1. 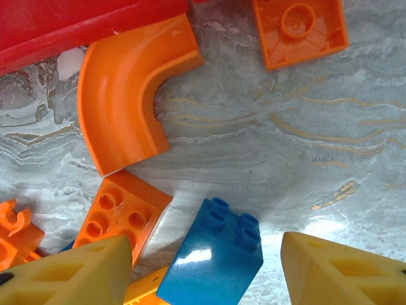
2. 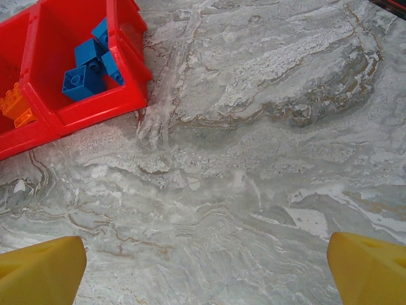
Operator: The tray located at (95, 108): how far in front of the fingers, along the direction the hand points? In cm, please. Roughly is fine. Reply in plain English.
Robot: For the fingertips to be even with the tray located at (95, 108), the arm must advance 20 centimeters.
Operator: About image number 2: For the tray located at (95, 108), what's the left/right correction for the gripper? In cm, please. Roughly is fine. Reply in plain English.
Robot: The sideways correction needed to align the end effector with the tray located at (95, 108) is 12 centimeters left.
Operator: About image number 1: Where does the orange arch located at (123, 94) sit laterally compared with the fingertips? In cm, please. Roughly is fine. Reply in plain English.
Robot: The side-to-side move that centers the gripper on the orange arch located at (123, 94) is 4 centimeters left.
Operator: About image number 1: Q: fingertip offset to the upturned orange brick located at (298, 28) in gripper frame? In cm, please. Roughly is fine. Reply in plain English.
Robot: The fingertips will meet the upturned orange brick located at (298, 28) after a gripper-frame move of 4 centimeters right, 7 centimeters up and 5 centimeters forward.
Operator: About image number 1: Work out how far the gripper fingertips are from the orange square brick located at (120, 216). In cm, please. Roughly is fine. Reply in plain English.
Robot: Measured from the fingertips, the orange square brick located at (120, 216) is 5 centimeters away.
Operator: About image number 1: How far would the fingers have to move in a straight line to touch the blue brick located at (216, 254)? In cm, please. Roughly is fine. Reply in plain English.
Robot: The blue brick located at (216, 254) is located 1 centimeter from the end effector's fingertips.
